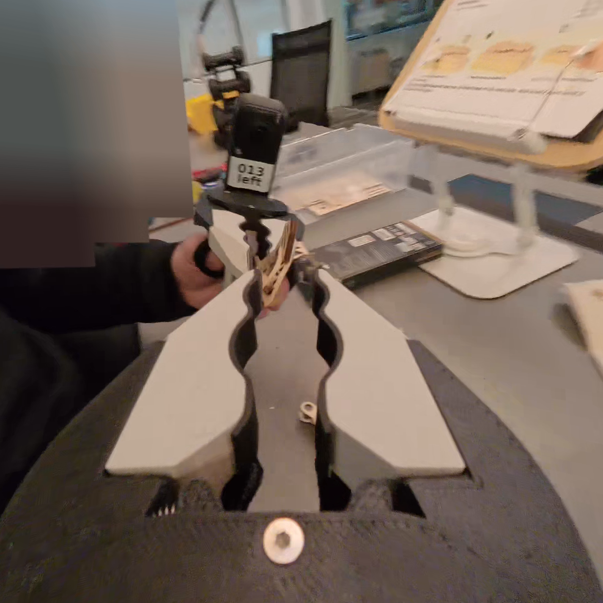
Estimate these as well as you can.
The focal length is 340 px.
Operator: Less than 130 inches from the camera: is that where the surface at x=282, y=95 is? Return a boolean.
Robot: true
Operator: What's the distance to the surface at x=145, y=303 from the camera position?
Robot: 15 inches
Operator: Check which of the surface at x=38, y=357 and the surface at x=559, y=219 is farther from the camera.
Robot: the surface at x=559, y=219
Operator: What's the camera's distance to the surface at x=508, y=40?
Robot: 15 inches
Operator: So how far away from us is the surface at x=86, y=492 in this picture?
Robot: 2 inches
